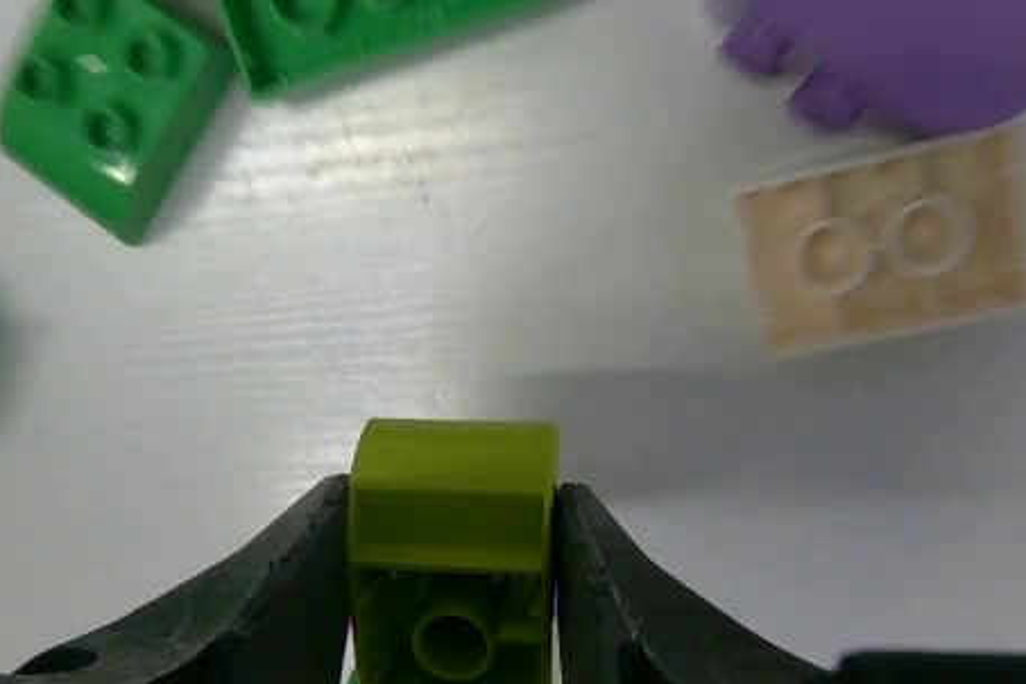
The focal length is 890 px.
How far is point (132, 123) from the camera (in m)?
0.178
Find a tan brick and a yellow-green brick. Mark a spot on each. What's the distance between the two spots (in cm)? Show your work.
Tan brick: pixel (888, 241), depth ~ 16.0 cm
Yellow-green brick: pixel (454, 626), depth ~ 14.3 cm
Difference across the image ~ 10.1 cm
Depth difference = 16.0 - 14.3 = 1.7 cm
Distance = sqrt(difference across the image**2 + depth difference**2) = sqrt(10.1**2 + 1.7**2) = 10.2 cm
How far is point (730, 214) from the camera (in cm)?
18.2
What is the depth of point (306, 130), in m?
0.192
